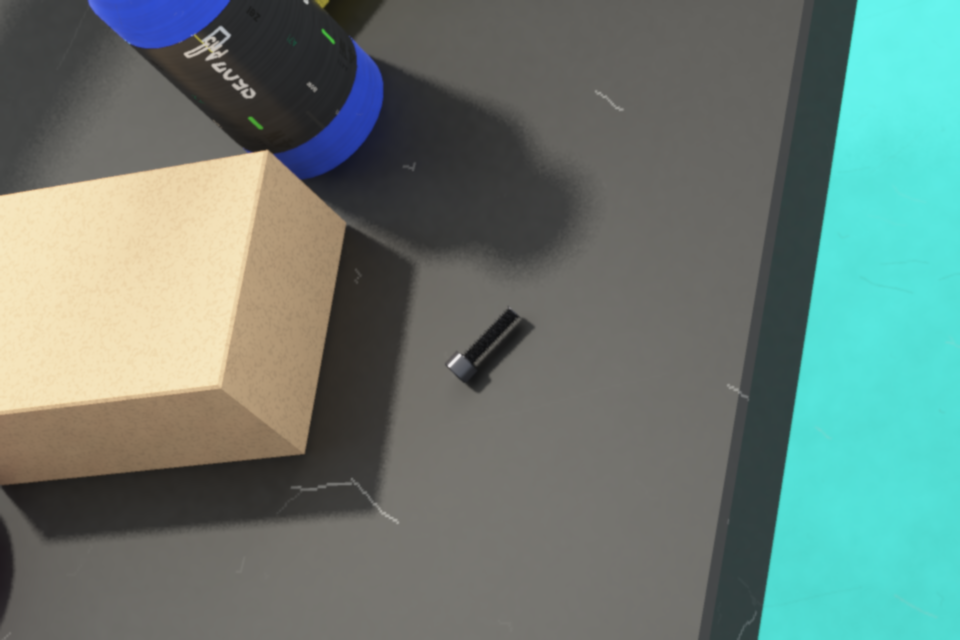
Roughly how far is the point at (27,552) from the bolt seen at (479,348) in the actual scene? about 152 mm
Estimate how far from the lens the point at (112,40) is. about 842 mm
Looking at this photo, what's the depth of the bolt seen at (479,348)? about 703 mm
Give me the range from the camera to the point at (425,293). about 728 mm
